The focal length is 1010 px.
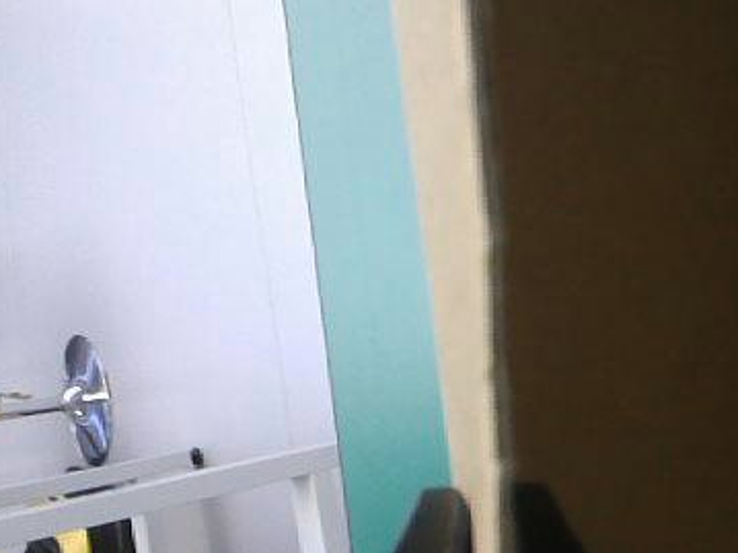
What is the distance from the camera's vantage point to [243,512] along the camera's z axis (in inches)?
104.05

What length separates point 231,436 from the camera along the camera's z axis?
257.3cm

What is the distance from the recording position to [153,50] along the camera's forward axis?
2.77 m

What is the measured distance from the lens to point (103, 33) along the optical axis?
9.905ft

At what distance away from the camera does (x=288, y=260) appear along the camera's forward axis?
2281 mm

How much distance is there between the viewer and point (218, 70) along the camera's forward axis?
2.48m

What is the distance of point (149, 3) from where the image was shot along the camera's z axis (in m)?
2.76

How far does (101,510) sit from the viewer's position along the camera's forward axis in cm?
172.8
